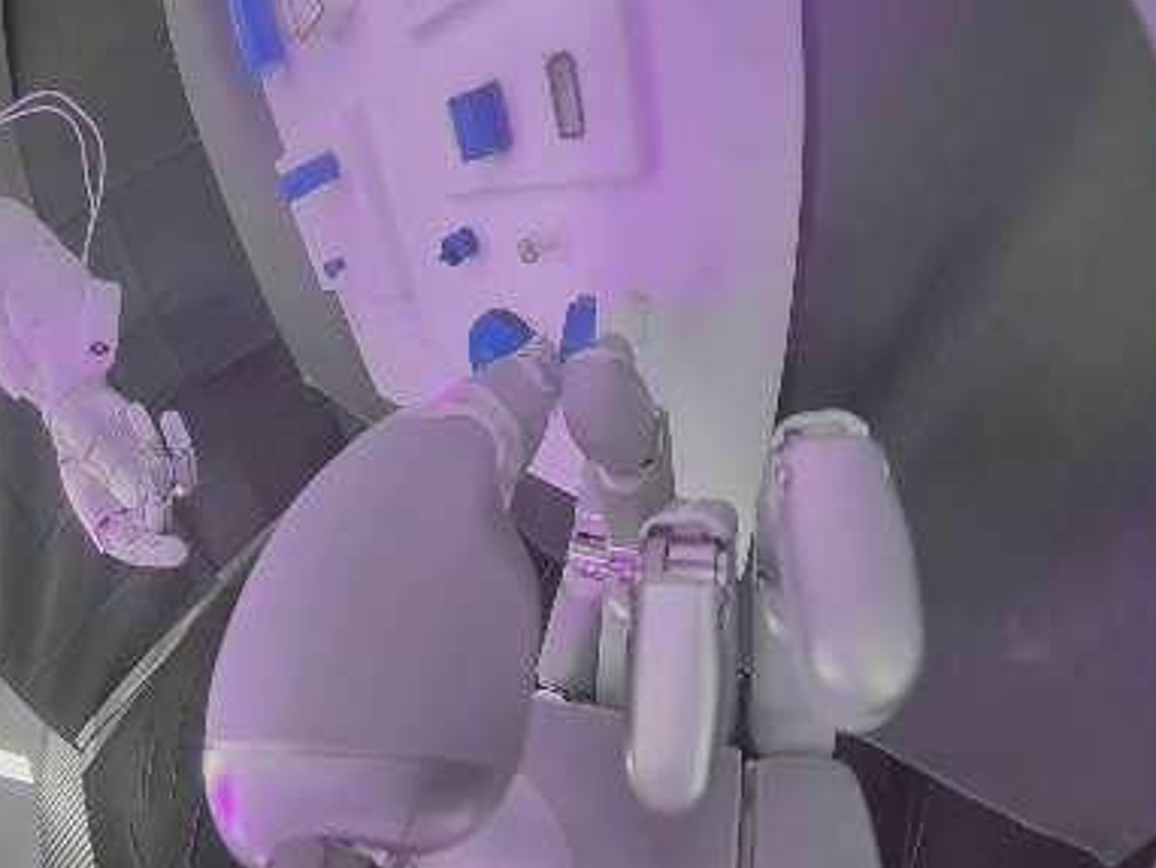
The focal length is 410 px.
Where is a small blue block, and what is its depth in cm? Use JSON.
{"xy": [479, 119], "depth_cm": 13.4}
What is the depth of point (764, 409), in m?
0.143
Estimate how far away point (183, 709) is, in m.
0.791
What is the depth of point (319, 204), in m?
0.272
